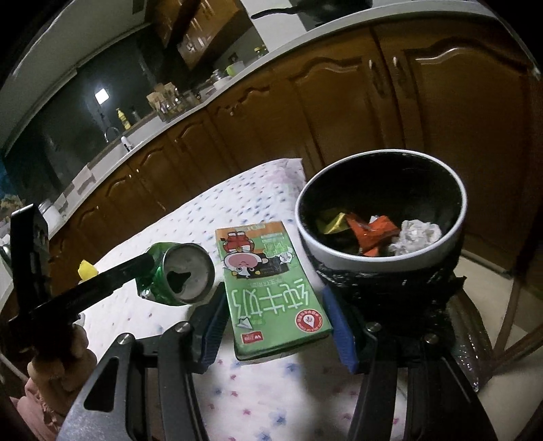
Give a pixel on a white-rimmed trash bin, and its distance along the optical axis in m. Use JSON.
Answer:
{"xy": [380, 261], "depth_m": 0.144}

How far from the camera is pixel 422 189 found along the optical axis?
23.7 cm

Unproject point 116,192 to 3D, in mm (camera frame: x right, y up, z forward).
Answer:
(-1142, 295, 1162)

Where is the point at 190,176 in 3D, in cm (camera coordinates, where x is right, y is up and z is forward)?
(-63.5, 42.9, 144.6)

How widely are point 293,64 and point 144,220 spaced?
4.618 feet

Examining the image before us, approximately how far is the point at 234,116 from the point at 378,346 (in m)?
1.314

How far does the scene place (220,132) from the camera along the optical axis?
1.410 meters

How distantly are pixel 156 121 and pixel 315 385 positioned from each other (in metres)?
2.117

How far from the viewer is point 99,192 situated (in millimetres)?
1084

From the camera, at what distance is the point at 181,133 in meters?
1.293

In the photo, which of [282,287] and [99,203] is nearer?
[282,287]

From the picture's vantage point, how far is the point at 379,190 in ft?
0.938

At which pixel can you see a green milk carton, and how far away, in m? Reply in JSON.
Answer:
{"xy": [271, 288], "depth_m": 0.109}

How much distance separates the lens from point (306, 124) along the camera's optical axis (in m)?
0.741

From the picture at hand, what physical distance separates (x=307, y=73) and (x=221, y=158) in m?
1.126

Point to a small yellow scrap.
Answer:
[87,269]

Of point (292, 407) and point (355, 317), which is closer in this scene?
point (355, 317)

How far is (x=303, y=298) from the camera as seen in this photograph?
4.06 inches

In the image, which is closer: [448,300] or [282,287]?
[282,287]

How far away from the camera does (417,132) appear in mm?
411
